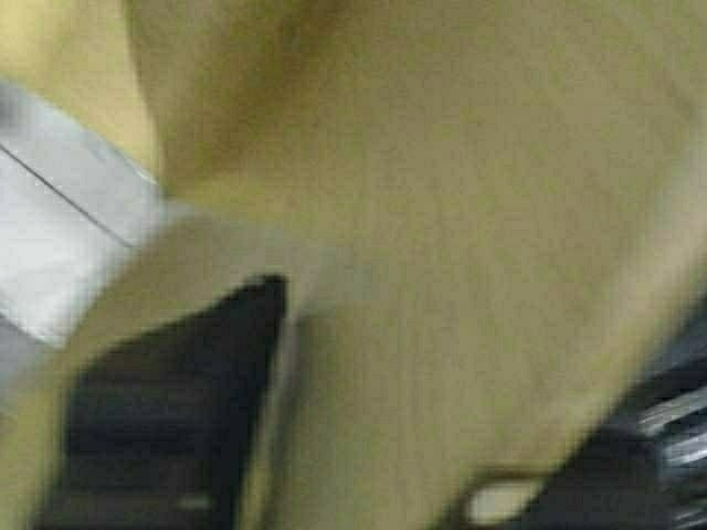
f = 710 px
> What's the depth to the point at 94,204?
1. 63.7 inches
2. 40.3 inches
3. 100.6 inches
2
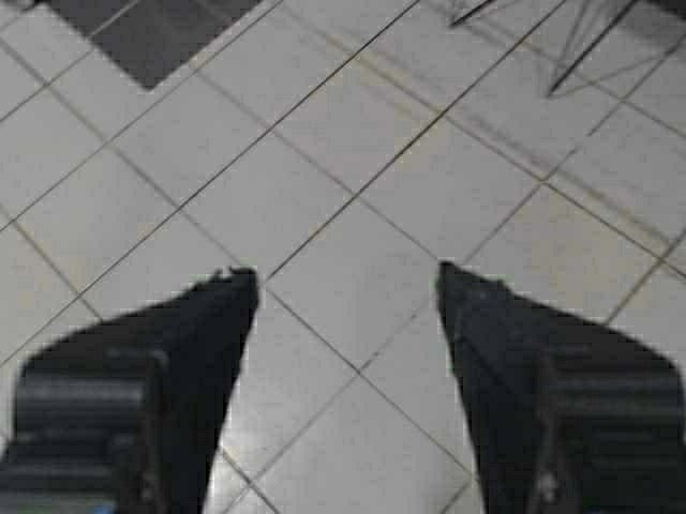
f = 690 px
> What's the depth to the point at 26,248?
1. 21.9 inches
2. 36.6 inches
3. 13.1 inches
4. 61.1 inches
4
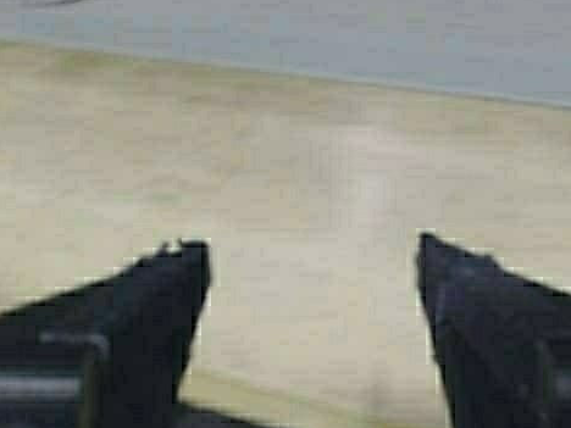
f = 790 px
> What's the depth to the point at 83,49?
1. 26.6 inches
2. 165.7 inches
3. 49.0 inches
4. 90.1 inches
3
